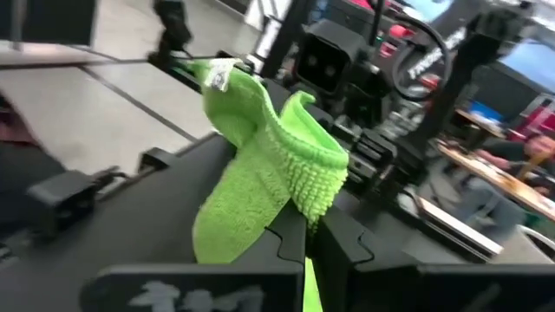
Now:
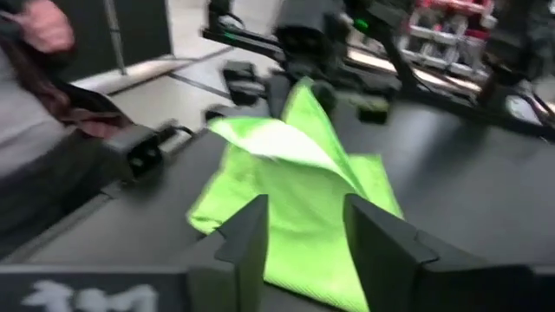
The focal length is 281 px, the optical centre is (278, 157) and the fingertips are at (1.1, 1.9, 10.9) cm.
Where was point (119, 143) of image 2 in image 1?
[49, 194]
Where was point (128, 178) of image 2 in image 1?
[46, 230]
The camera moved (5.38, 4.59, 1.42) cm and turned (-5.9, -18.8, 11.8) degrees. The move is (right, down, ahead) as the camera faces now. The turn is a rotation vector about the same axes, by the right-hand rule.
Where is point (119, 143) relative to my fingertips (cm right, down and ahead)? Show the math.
In image 1: (49, 194)
Lens distortion: small
Corrected for the turn = (49, 194) rotated by (5.9, 18.8, -11.8) degrees = (182, 190)
Shift in x = 182 - 119 = 63 px
Pixels from centre = 182 - 278 = -96 px
Depth = (focal length * move right - pixels from centre * move ahead) / shift = (281 * 5.38 - (-96) * 1.42) / 63 = (1511.78 - (-136.32)) / 63 = 1648.1 / 63 = 26.2 cm
Right of the camera: about -15.0 cm
Down from the camera: about -1.3 cm
Offset = (right, down, depth) - fingertips = (-15.0, -1.3, 26.2) - (1.1, 1.9, 10.9) = (-16.1, -3.2, 15.3) cm
Would the fingertips close on that exact spot? no
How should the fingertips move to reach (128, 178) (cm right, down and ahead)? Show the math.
In image 1: (46, 230)
Lens distortion: small
Corrected for the turn = (46, 230) rotated by (5.9, 18.8, -11.8) degrees = (187, 219)
Shift in x = 187 - 128 = 59 px
Pixels from centre = 187 - 278 = -91 px
Depth = (focal length * move right - pixels from centre * move ahead) / shift = (281 * 5.38 - (-91) * 1.42) / 59 = (1511.78 - (-129.22)) / 59 = 1641 / 59 = 27.8 cm
Right of the camera = (x - centre x) * depth / focal length = (128 - 278) * 27.8 / 281 = -14.8 cm
Down from the camera = (y - centre y) * depth / focal length = (178 - 157) * 27.8 / 281 = 2.1 cm
Offset = (right, down, depth) - fingertips = (-14.8, 2.1, 27.8) - (1.1, 1.9, 10.9) = (-15.9, 0.2, 16.9) cm
Would the fingertips close on that exact spot? no
